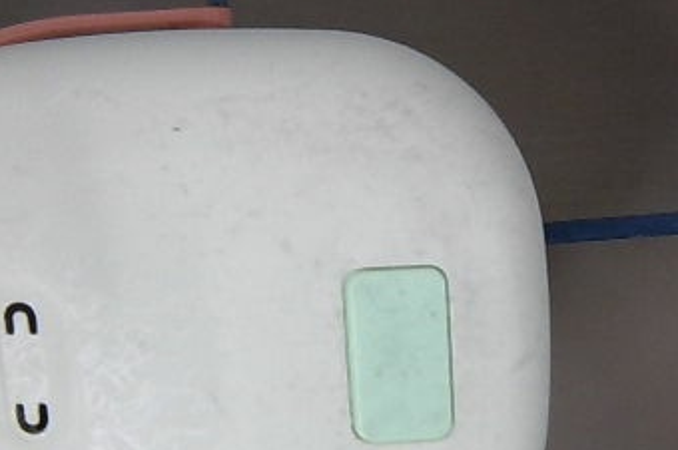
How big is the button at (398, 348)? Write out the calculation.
Actual size ≈ 4.4 cm
Opposite edges: (394, 268), (403, 443)
Size in pixels = √((403 - 394)² + (443 - 268)²) = 175 px
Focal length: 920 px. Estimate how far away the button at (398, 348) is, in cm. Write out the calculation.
Depth = focal length × actual size / size in pixels = 920 × 4.4 / 175 = 23.1 cm
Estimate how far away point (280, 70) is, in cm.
22.2
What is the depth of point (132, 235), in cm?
22.4
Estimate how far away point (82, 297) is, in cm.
22.6
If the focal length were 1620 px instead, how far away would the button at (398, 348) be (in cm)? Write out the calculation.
Depth = focal length × actual size / size in pixels = 1620 × 4.4 / 175 = 40.7 cm
